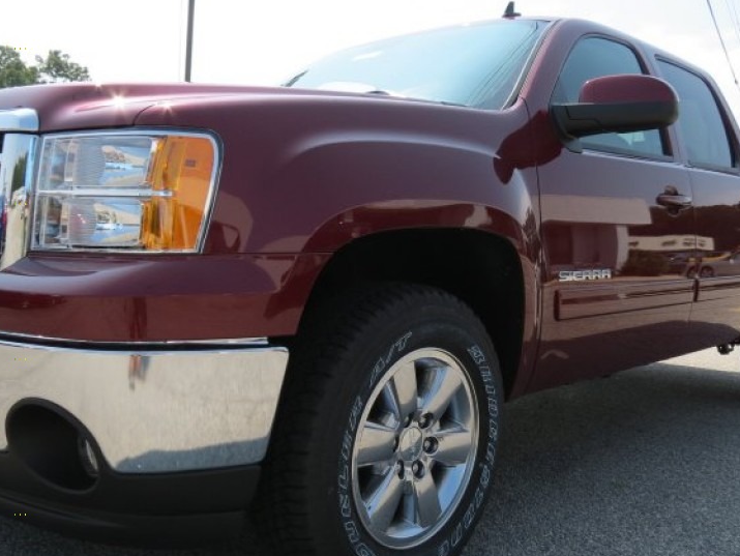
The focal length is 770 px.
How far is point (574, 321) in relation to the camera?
8.58 ft

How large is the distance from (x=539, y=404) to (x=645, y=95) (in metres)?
2.37

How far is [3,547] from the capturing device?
2192 mm

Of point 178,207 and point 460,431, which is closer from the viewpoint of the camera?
point 178,207

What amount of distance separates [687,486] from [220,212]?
7.76ft

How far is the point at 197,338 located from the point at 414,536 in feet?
2.93

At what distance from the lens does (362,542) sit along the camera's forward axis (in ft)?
6.32

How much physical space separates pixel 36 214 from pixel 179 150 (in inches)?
13.8

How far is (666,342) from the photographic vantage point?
10.7 feet

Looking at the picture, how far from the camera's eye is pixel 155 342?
60.8 inches

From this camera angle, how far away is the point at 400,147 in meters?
1.98

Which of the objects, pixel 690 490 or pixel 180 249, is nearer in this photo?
pixel 180 249

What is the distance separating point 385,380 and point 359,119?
26.0 inches

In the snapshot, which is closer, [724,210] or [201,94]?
[201,94]

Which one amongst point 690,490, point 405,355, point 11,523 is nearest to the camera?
point 405,355

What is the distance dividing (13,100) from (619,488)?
252 centimetres

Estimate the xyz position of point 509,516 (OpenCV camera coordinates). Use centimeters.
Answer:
(47, 81, 270)

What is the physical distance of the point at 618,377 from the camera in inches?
216

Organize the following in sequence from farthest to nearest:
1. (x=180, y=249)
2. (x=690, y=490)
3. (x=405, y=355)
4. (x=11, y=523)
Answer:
(x=690, y=490) → (x=11, y=523) → (x=405, y=355) → (x=180, y=249)

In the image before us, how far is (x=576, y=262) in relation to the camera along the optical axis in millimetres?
2563

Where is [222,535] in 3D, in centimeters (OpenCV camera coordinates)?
(-33, 57, 173)

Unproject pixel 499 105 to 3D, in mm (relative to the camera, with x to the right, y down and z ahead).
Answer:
(414, -555, 2471)

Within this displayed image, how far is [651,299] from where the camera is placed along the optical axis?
2.99 meters
